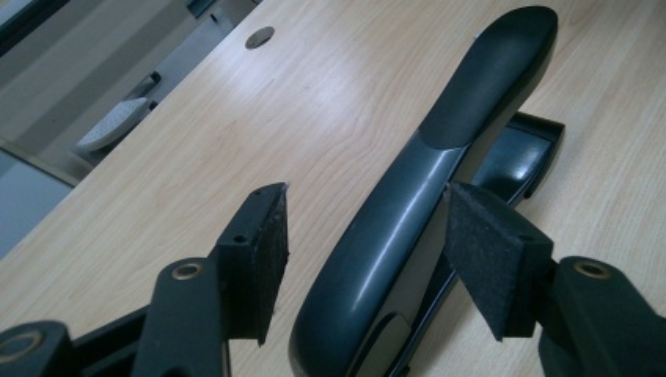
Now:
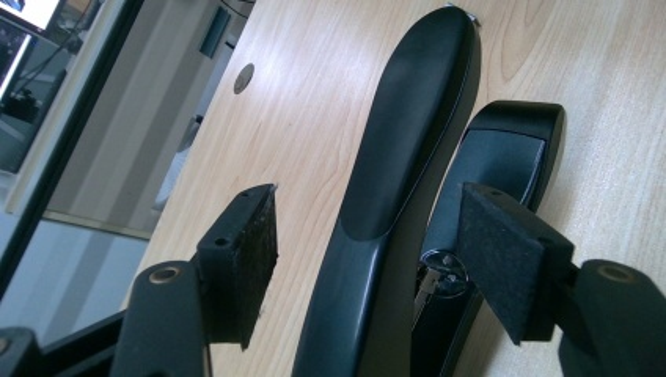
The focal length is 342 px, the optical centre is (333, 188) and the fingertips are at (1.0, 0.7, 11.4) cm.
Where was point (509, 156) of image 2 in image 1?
[521, 149]
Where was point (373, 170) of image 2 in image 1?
[460, 98]
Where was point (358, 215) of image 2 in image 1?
[439, 131]
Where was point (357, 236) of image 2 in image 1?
[436, 145]
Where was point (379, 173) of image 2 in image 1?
[466, 101]
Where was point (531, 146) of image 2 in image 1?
[539, 145]
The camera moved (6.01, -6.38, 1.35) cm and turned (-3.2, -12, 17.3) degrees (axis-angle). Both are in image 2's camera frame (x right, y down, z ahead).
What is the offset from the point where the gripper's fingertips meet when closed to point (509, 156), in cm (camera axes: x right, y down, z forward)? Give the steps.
Match in image 1: (521, 149)
Lens distortion: small
With the camera's turn undone = (521, 149) rotated by (3.2, 12, -17.3) degrees = (602, 47)
Parallax in y = 47 − 156 = -109 px
Pixels from centre = 47 − 188 = -141 px
Depth = (focal length × move down − pixels from centre × move ahead) ÷ parallax = (342 × (-6.38) − (-141) × 1.35) ÷ (-109) = (-2181.96 − (-190.35)) ÷ (-109) = -1991.61 ÷ (-109) = 18.3 cm
Right of the camera = (x − centre x) × depth ÷ focal length = (509 − 333) × 18.3 ÷ 342 = 9.4 cm
Down from the camera = (y − centre y) × depth ÷ focal length = (156 − 188) × 18.3 ÷ 342 = -1.7 cm
From the fingertips = (right, down, depth) − fingertips = (9.4, -1.7, 18.3) − (1.0, 0.7, 11.4) = (8.4, -2.4, 6.9) cm
Would closing now pinch that exact spot? no
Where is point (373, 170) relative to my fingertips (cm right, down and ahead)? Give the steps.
Match in image 1: (460, 98)
Lens distortion: small
With the camera's turn undone = (460, 98) rotated by (3.2, 12, -17.3) degrees = (511, 18)
Parallax in y = 18 − 170 = -152 px
Pixels from centre = 18 − 188 = -170 px
Depth = (focal length × move down − pixels from centre × move ahead) ÷ parallax = (342 × (-6.38) − (-170) × 1.35) ÷ (-152) = (-2181.96 − (-229.5)) ÷ (-152) = -1952.46 ÷ (-152) = 12.8 cm
Right of the camera = (x − centre x) × depth ÷ focal length = (373 − 333) × 12.8 ÷ 342 = 1.5 cm
Down from the camera = (y − centre y) × depth ÷ focal length = (170 − 188) × 12.8 ÷ 342 = -0.7 cm
From the fingertips = (right, down, depth) − fingertips = (1.5, -0.7, 12.8) − (1.0, 0.7, 11.4) = (0.5, -1.4, 1.4) cm
Would closing now pinch that exact spot? no
